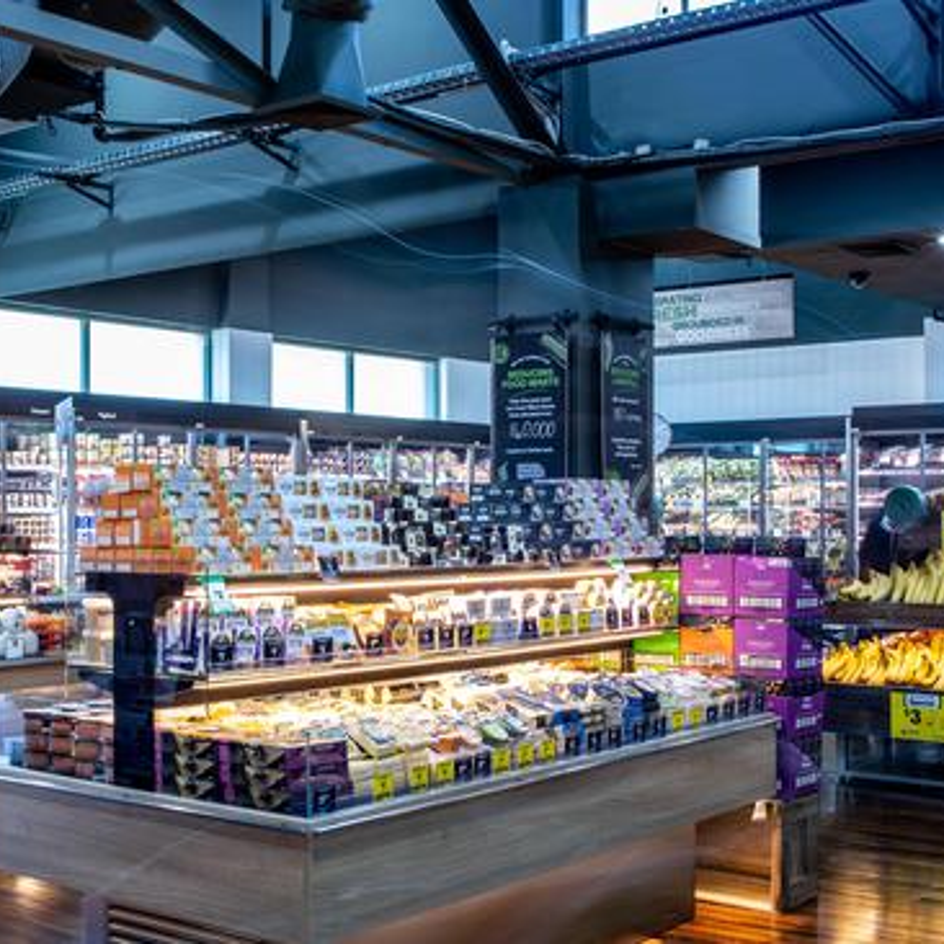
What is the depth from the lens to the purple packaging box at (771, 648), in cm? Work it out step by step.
Opposite edges: (733, 648), (822, 648)
Actual size across the view: about 33.6 cm
Size in the image = 822 - 733 = 89 px
Focal length: about 1580 px
Depth = focal length * actual size / size in the image = 1580 * 33.6 / 89 = 596.5 cm
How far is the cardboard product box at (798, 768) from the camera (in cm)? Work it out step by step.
Opposite edges: (786, 738), (786, 799)
Actual size across the view: about 22.8 cm
Size in the image = 799 - 738 = 61 px
Depth = focal length * actual size / size in the image = 1580 * 22.8 / 61 = 590.6 cm
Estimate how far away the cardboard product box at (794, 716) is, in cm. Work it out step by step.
Opposite edges: (766, 708), (824, 708)
Actual size across the view: about 22.2 cm
Size in the image = 824 - 766 = 58 px
Depth = focal length * actual size / size in the image = 1580 * 22.2 / 58 = 604.8 cm
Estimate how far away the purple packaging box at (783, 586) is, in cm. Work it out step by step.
Opposite edges: (733, 592), (823, 592)
Actual size across the view: about 34.1 cm
Size in the image = 823 - 733 = 90 px
Depth = focal length * actual size / size in the image = 1580 * 34.1 / 90 = 598.6 cm
